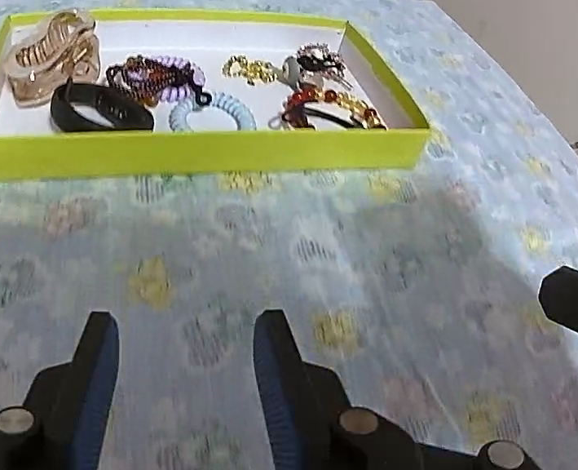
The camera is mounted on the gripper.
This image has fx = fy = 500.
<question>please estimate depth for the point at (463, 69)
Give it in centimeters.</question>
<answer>46.3 centimetres</answer>
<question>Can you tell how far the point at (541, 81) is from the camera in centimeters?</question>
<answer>124.7 centimetres</answer>
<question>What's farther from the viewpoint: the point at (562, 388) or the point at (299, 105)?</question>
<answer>the point at (299, 105)</answer>
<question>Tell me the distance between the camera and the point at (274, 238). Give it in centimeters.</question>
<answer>26.2 centimetres</answer>
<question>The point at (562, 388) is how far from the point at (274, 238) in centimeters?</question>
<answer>18.5 centimetres</answer>
